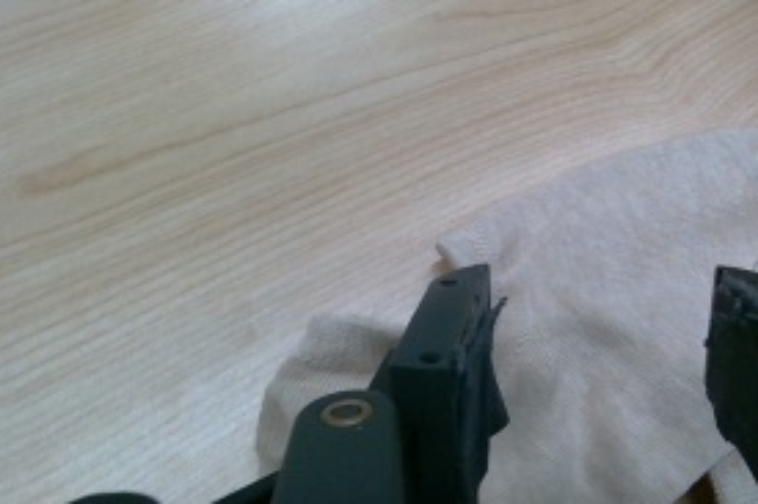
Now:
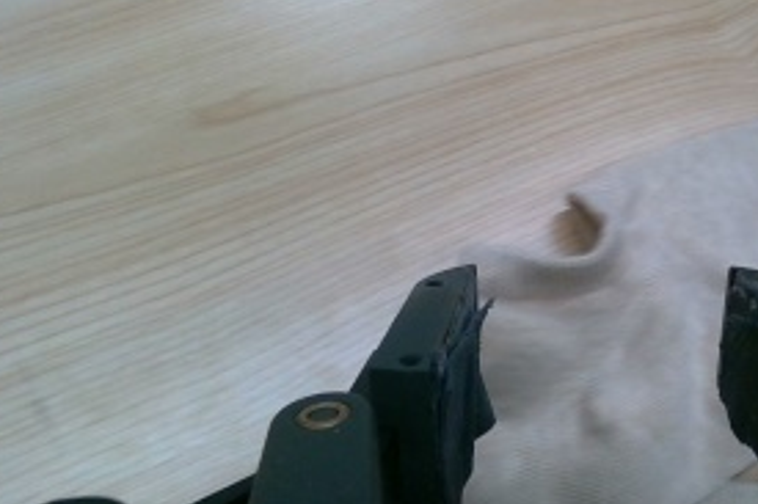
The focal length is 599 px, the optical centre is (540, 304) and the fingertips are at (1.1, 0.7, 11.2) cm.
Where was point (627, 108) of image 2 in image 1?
[512, 140]
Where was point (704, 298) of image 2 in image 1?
[584, 353]
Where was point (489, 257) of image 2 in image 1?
[338, 328]
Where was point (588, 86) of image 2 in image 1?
[469, 118]
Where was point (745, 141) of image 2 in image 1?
[640, 169]
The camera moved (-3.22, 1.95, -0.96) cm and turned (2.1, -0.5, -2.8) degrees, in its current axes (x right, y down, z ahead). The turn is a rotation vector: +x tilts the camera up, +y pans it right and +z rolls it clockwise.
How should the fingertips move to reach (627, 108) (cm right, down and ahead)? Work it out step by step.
In image 1: (512, 140)
Lens distortion: small
Corrected for the turn = (512, 140) rotated by (-2.1, 0.5, 2.8) degrees = (525, 162)
Disparity in x = 525 - 627 = -102 px
Pixels from centre = 525 - 540 = -15 px
Depth = (focal length * move right - pixels from centre * move ahead) / disparity = (599 * (-3.22) - (-15) * (-0.96)) / (-102) = (-1928.78 - 14.4) / (-102) = -1943.18 / (-102) = 19.1 cm
Right of the camera = (x - centre x) * depth / focal length = (627 - 540) * 19.1 / 599 = 2.8 cm
Down from the camera = (y - centre y) * depth / focal length = (108 - 304) * 19.1 / 599 = -6.2 cm
From the fingertips = (right, down, depth) - fingertips = (2.8, -6.2, 19.1) - (1.1, 0.7, 11.2) = (1.7, -6.9, 7.9) cm
Between the fingers? no
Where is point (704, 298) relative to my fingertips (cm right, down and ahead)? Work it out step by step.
In image 1: (584, 353)
Lens distortion: small
Corrected for the turn = (584, 353) rotated by (-2.1, 0.5, 2.8) degrees = (586, 377)
Disparity in x = 586 - 704 = -118 px
Pixels from centre = 586 - 540 = 46 px
Depth = (focal length * move right - pixels from centre * move ahead) / disparity = (599 * (-3.22) - 46 * (-0.96)) / (-118) = (-1928.78 - (-44.16)) / (-118) = -1884.62 / (-118) = 16.0 cm
Right of the camera = (x - centre x) * depth / focal length = (704 - 540) * 16.0 / 599 = 4.4 cm
Down from the camera = (y - centre y) * depth / focal length = (298 - 304) * 16.0 / 599 = -0.2 cm
From the fingertips = (right, down, depth) - fingertips = (4.4, -0.2, 16.0) - (1.1, 0.7, 11.2) = (3.3, -0.9, 4.8) cm
Between the fingers? no
